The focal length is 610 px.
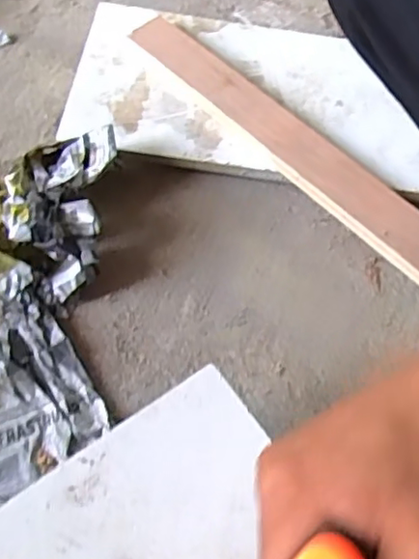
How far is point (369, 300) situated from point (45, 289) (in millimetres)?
306

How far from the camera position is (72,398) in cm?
51.1

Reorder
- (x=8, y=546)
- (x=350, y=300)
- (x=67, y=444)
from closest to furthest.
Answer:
(x=8, y=546) → (x=67, y=444) → (x=350, y=300)

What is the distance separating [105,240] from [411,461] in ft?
1.41

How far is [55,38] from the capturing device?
726mm

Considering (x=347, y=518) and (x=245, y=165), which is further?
(x=245, y=165)

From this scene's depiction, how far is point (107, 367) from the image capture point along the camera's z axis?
21.11 inches

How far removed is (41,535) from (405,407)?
250 mm

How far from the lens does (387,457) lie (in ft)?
0.72

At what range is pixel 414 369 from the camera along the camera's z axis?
0.25 metres

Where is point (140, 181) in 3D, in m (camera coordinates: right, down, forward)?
(-0.072, -0.101, 0.625)

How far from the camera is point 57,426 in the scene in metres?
0.50

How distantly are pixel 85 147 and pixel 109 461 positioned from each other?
0.30 metres

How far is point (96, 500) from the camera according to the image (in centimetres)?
39.3

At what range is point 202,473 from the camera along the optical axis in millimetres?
412

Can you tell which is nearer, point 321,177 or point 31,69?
point 321,177

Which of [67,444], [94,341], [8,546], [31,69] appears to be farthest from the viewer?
[31,69]

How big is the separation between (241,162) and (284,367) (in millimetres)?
211

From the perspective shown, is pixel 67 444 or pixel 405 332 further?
pixel 405 332

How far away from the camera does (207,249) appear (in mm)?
610

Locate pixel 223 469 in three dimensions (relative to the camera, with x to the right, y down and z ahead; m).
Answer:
(0.009, 0.123, 0.414)

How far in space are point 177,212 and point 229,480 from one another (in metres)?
0.29

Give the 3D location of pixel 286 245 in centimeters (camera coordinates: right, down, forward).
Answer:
(7.7, -3.5, 62.4)
